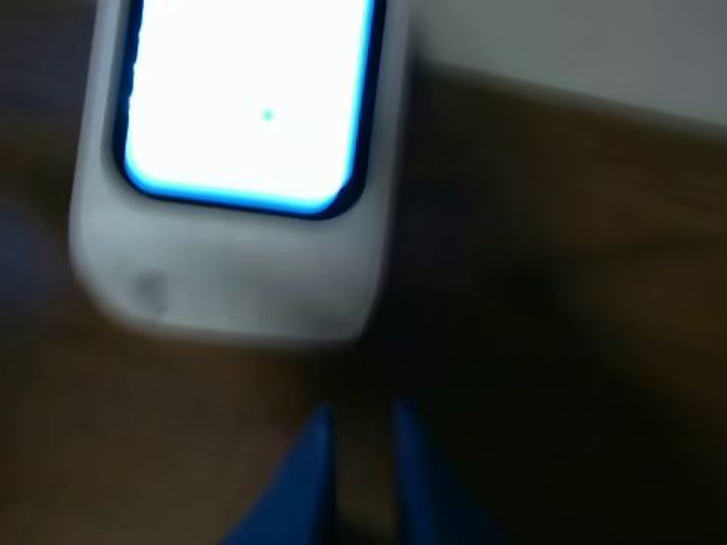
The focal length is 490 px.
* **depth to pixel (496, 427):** 187 millimeters
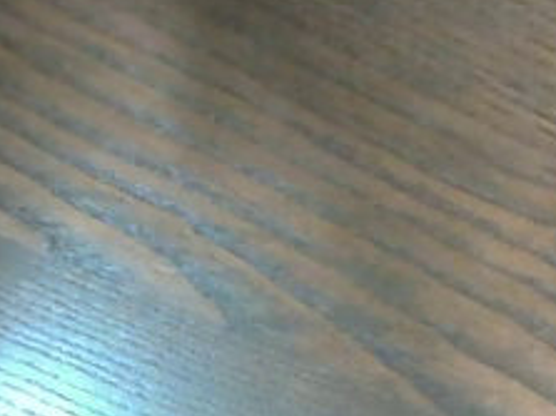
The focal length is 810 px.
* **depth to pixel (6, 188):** 252 millimeters
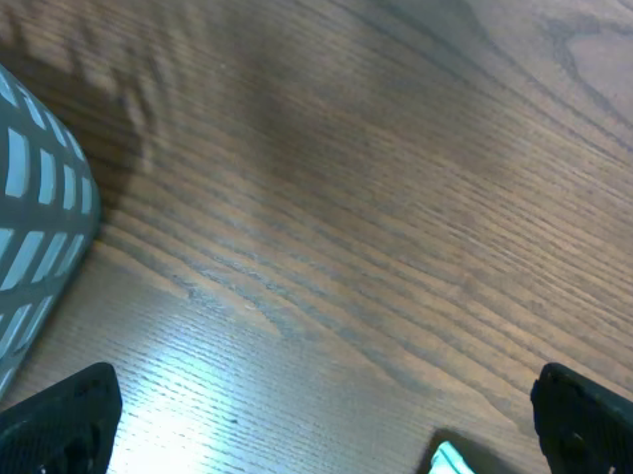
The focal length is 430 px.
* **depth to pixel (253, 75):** 261 millimeters
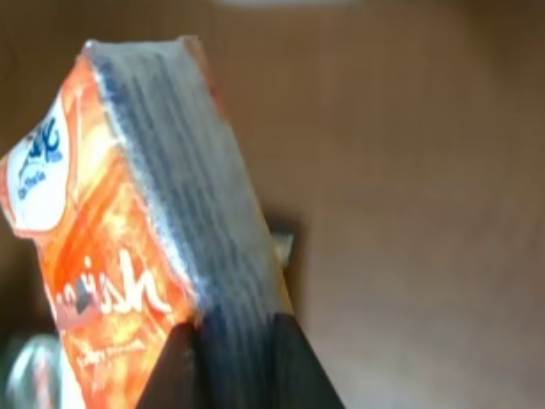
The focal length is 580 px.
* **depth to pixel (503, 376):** 267 millimeters
